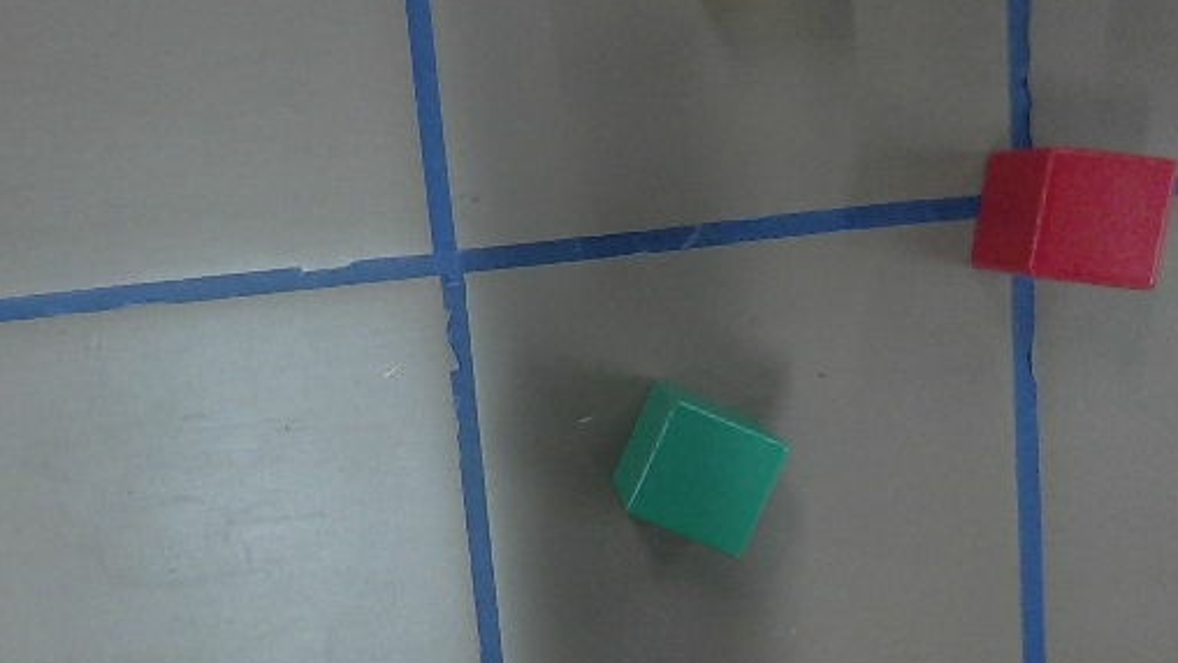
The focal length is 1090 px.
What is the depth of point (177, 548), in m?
0.484
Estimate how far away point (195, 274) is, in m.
0.461
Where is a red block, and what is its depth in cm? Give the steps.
Position in the image: (1063, 214)
Endpoints: (1067, 278), (1082, 152)
Span in pixels = √((1082 − 1067)² + (278 − 152)²) = 127 px
Actual span ≈ 4.7 cm
Distance from the camera = focal length × actual span ÷ span in pixels = 1090 × 4.7 ÷ 127 = 40.3 cm
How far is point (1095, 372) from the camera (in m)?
0.462
